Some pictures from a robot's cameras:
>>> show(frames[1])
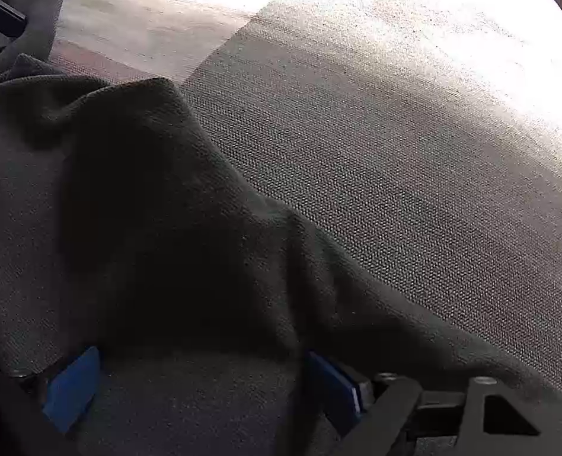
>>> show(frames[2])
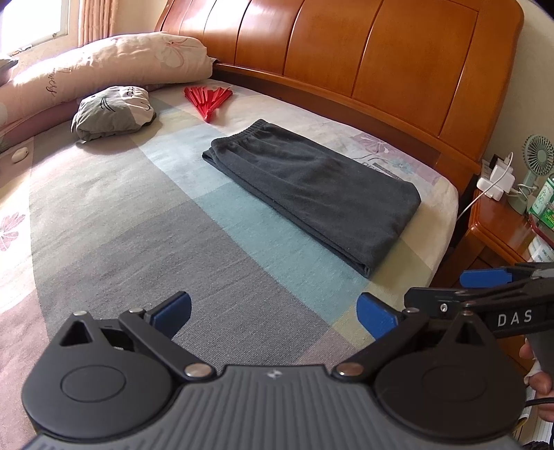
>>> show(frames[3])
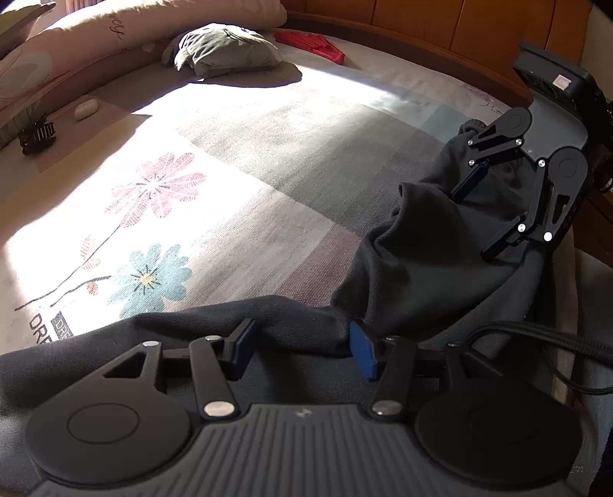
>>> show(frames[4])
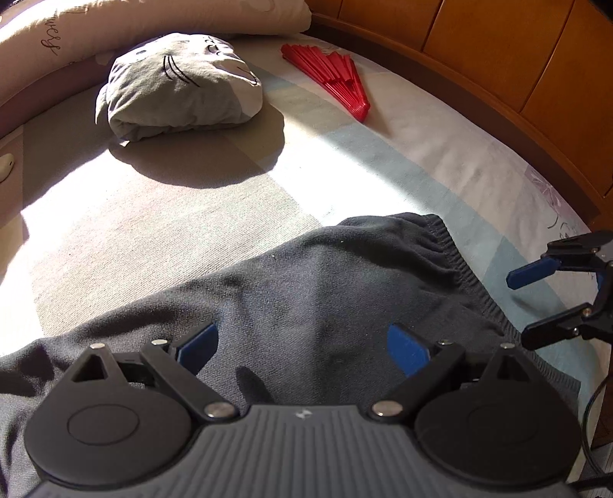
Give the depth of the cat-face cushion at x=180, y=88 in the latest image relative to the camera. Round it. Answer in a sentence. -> That's 9 in.
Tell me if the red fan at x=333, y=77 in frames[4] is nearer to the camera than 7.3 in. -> No
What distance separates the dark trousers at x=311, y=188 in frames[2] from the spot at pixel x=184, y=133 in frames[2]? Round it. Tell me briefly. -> About 12 in, straight-line.
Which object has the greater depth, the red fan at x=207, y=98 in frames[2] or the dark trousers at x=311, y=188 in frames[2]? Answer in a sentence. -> That would be the red fan.
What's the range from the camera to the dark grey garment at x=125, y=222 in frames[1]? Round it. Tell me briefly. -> Around 6 in.
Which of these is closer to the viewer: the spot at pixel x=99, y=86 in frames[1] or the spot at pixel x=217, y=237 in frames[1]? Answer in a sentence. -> The spot at pixel x=217, y=237 in frames[1] is nearer.
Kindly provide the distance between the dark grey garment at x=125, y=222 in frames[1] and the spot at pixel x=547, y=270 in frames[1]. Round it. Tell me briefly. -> About 7 in apart.
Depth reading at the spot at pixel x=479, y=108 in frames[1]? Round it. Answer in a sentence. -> The camera is 8 in from the spot at pixel x=479, y=108 in frames[1].
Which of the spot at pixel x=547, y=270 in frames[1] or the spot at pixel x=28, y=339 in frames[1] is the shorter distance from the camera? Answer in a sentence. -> Pretty sure it's the spot at pixel x=28, y=339 in frames[1].
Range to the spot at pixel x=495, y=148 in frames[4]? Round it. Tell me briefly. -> Roughly 16 in.
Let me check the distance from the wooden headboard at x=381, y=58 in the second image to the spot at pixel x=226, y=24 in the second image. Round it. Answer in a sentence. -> It comes to 26 in.
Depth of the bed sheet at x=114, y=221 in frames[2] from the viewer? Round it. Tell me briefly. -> Somewhere near 11 in.
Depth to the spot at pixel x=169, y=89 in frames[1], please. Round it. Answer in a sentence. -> It's 6 in away.
